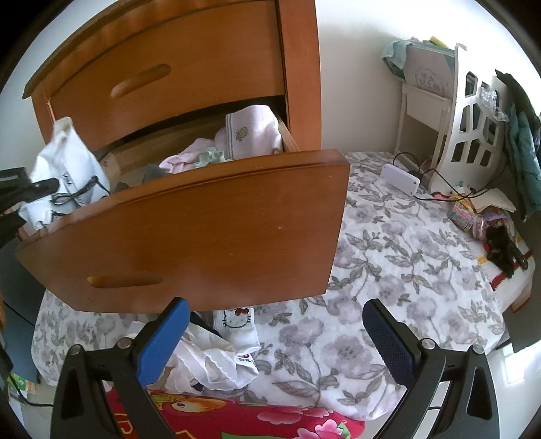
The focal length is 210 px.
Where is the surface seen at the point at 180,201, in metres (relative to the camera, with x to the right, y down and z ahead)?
(-0.051, -0.020, 0.104)

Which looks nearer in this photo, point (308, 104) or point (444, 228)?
point (308, 104)

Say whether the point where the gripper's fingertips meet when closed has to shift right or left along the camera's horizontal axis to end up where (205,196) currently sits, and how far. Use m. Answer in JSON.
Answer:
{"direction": "left", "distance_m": 0.038}

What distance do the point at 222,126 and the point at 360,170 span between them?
42.7cm

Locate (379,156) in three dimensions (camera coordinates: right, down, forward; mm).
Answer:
(378, -291, 637)

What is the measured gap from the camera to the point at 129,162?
0.35m

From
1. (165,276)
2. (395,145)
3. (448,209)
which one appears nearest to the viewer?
(165,276)

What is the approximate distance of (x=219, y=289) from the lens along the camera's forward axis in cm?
17.4

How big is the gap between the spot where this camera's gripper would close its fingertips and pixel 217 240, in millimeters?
51

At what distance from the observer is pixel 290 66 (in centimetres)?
19.4

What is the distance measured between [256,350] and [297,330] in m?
0.07

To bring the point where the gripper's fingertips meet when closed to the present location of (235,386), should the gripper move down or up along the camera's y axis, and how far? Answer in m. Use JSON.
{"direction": "down", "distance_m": 0.163}

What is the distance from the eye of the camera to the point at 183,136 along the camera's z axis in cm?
34.5

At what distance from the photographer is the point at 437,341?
0.24 metres

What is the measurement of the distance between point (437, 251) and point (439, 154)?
13.08 inches

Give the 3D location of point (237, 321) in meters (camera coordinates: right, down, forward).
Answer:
(-0.056, 0.129, 0.300)

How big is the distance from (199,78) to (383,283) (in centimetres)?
43.1

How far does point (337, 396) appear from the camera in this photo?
0.22 meters

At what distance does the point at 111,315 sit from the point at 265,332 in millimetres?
337

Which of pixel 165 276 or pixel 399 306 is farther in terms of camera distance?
pixel 399 306

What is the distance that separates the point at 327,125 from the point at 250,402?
752 mm

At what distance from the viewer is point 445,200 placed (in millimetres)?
456

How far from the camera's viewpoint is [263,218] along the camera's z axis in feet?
0.40

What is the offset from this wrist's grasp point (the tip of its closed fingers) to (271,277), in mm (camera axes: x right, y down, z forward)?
(-4, -4, 38)

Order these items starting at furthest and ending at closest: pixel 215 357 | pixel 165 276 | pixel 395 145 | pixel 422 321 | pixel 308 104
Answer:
pixel 395 145 → pixel 422 321 → pixel 308 104 → pixel 215 357 → pixel 165 276

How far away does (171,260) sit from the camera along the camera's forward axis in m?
0.14

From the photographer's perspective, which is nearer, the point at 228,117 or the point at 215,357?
the point at 215,357
